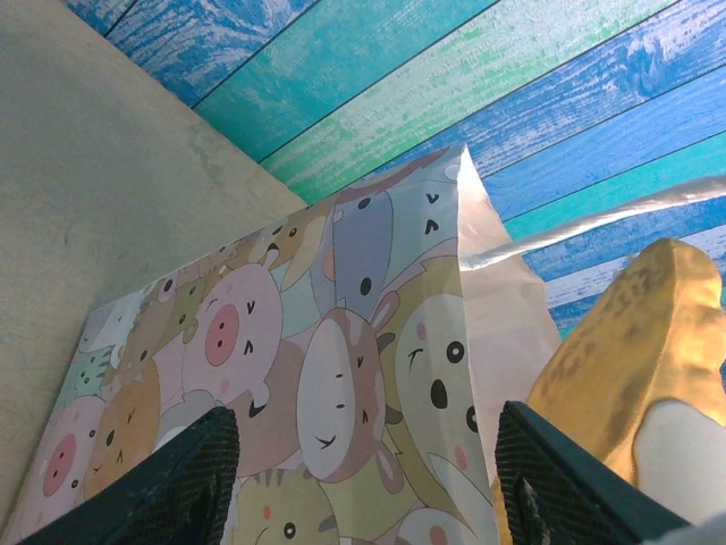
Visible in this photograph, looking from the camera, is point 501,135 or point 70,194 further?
point 501,135

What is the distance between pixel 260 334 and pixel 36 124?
27.0cm

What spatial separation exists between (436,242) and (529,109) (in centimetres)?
41.7

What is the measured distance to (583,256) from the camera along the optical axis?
2.289 feet

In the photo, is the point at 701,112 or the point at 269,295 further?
the point at 701,112

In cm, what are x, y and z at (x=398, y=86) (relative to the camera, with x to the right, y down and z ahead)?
(3.5, -19.2, 45.6)

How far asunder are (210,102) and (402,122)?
0.676ft

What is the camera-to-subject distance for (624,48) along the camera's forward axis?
16.73 inches

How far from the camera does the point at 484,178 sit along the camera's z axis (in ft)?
1.85

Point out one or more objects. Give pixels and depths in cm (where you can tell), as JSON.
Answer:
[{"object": "croissant", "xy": [635, 363]}, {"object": "printed panel", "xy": [342, 363], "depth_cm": 14.1}]

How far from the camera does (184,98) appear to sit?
45.5cm

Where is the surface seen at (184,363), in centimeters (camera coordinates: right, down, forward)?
(-8.0, 4.0, 19.6)

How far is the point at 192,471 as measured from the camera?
0.242 ft

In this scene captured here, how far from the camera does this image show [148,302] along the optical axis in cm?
24.4

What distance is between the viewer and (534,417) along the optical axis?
0.08 m

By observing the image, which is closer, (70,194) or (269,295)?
(269,295)

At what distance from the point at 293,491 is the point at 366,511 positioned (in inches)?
1.17

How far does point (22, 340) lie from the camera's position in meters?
0.26
